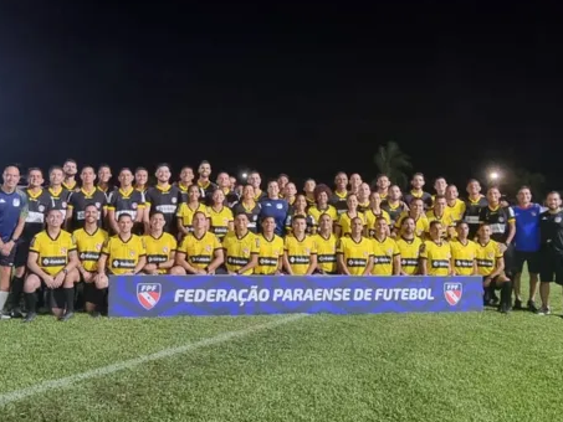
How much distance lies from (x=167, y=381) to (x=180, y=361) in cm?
55

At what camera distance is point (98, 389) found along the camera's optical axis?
4.10 m

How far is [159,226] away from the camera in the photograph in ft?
23.3

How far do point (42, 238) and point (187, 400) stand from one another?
3724 mm

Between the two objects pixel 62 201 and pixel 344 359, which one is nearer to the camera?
pixel 344 359

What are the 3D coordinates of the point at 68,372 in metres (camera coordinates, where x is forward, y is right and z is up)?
(4.45, -1.79, -1.37)

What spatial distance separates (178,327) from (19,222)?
255cm

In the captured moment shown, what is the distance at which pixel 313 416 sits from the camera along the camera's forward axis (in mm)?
3759

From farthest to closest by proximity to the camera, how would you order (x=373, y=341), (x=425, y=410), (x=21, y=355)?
(x=373, y=341) > (x=21, y=355) > (x=425, y=410)

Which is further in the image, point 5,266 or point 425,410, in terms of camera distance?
point 5,266

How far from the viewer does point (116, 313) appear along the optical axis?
6522mm

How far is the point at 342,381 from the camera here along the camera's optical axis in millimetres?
4519

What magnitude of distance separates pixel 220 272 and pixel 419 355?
3.40 metres

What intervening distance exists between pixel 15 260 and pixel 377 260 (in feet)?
16.4

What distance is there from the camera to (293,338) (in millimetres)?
5895

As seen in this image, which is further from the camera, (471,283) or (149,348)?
(471,283)

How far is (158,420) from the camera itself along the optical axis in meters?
3.56

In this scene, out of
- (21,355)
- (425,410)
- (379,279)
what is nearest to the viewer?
(425,410)

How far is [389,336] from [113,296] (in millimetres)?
3271

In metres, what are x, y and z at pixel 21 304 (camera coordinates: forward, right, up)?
(7.21, -3.58, -1.30)

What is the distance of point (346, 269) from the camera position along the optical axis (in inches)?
312

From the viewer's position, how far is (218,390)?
4.18 meters

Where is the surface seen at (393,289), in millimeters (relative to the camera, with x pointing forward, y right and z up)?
(7389, 1473, -1053)
